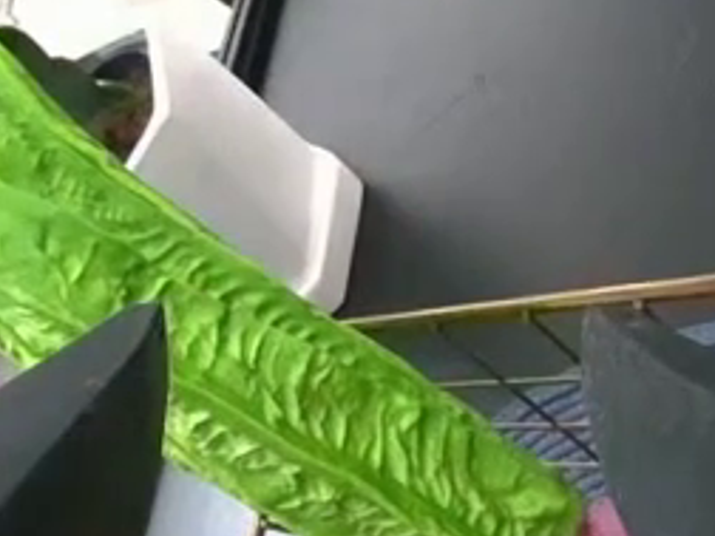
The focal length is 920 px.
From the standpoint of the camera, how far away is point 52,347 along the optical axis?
0.20m

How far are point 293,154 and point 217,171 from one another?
0.203ft

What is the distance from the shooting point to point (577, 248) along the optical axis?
0.37 meters

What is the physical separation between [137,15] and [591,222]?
8.271ft

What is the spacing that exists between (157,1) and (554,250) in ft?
8.06

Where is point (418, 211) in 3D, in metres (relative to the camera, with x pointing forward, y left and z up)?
(0.441, -0.028, 0.028)

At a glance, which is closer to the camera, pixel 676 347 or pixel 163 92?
pixel 676 347

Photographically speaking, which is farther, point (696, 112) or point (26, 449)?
point (696, 112)

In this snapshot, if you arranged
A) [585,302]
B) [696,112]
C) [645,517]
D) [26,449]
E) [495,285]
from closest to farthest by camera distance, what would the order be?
[26,449] → [645,517] → [585,302] → [696,112] → [495,285]

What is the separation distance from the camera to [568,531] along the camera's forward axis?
9.22 inches

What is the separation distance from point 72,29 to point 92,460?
3.21m

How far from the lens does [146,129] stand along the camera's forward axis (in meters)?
0.37

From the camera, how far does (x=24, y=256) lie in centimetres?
19.1

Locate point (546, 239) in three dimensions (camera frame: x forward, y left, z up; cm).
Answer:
(38.3, -7.6, 1.2)

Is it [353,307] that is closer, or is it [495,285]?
[495,285]

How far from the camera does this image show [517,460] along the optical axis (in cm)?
23.5

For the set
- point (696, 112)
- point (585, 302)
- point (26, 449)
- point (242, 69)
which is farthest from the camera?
point (242, 69)

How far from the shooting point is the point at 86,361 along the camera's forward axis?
0.286ft

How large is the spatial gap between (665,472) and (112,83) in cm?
36.5

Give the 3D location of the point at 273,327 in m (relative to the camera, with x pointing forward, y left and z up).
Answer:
(0.211, 0.019, -0.013)

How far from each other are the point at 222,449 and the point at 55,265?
0.184 ft

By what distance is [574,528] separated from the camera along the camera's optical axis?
0.757ft

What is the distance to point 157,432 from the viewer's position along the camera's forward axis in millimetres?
99
